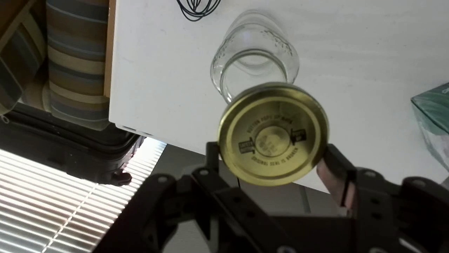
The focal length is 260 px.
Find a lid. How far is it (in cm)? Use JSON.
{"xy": [273, 130], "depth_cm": 14.9}
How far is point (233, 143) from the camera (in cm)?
15.2
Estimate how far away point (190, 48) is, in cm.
38.8
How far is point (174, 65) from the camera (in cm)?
40.5
